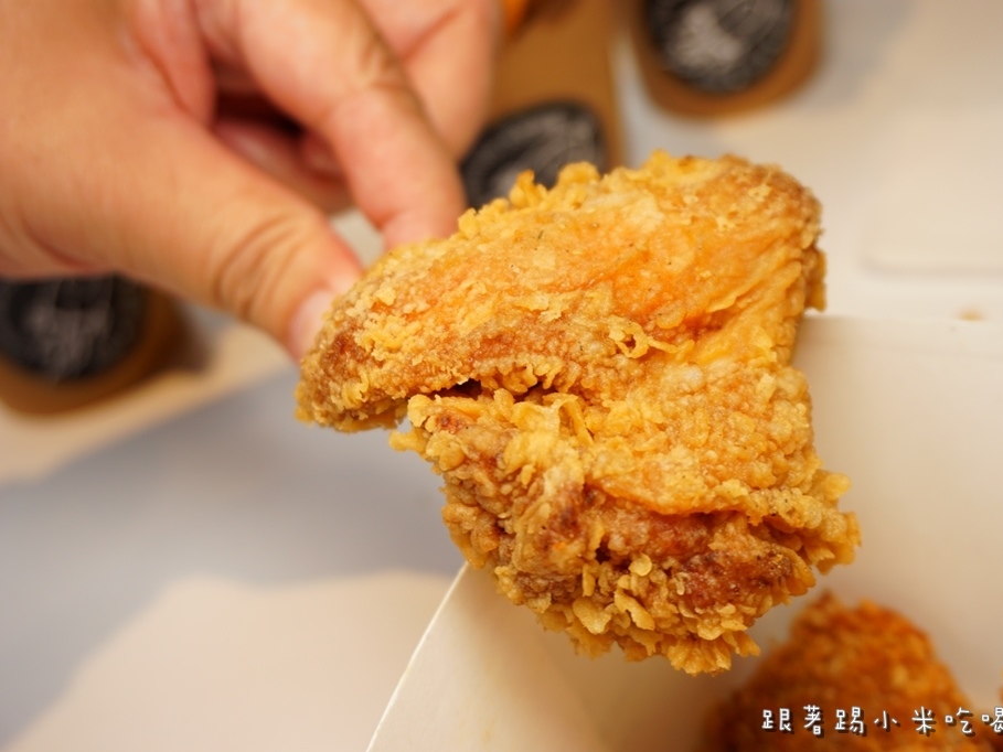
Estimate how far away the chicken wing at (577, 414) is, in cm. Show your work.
Opposite edges: (298, 414), (810, 414)
Actual span ≈ 8.9 cm
Span in the image = 810 − 298 = 512 px
Focal length ≈ 1320 px
Depth = focal length × actual span / span in the image = 1320 × 8.9 / 512 = 22.9 cm
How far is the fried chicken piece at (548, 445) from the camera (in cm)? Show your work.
Opposite edges: (299, 414), (811, 414)
Actual span ≈ 8.9 cm
Span in the image = 811 − 299 = 512 px
Depth = focal length × actual span / span in the image = 1320 × 8.9 / 512 = 22.9 cm
